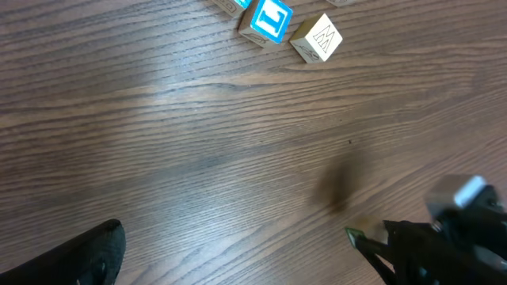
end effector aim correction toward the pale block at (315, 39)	5.4 centimetres right / 5.4 centimetres up.
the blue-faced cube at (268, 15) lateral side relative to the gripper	Right.
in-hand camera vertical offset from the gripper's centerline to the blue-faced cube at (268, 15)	7.4 centimetres up.
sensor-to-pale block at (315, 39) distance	22.5 centimetres.
